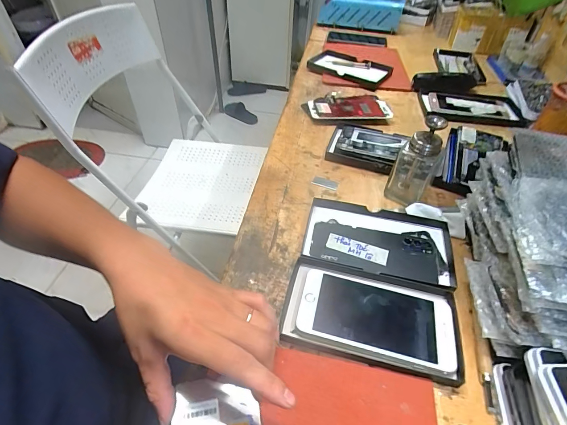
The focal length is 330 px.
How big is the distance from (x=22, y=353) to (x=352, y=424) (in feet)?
0.899

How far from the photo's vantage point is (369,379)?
0.994 feet

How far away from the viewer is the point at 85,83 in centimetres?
68.0

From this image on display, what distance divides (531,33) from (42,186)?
998mm

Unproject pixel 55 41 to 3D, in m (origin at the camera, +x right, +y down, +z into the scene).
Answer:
(-0.422, -0.317, 0.609)

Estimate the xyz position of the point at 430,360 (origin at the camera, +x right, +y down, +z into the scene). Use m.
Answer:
(0.139, 0.140, 0.311)

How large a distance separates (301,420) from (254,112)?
1.895 meters

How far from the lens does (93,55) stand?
0.705 metres

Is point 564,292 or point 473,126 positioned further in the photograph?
point 473,126

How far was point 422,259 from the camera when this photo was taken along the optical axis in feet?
1.312

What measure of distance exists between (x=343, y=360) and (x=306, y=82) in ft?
1.936

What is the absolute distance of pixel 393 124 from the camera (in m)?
0.632

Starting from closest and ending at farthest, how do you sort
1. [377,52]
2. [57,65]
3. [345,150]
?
[345,150] → [57,65] → [377,52]

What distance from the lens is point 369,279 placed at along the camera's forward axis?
37.3 cm

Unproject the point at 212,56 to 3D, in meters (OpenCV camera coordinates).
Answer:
(-0.402, -0.886, 1.871)

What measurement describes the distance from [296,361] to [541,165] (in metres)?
0.295

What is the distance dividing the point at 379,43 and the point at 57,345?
3.155 ft

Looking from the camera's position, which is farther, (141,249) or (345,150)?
(345,150)

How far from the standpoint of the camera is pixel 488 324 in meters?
0.309

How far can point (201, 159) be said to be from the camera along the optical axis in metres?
1.010

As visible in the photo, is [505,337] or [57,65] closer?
[505,337]

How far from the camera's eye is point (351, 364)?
31.1 cm

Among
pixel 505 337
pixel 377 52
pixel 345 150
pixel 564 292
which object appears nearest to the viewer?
pixel 564 292
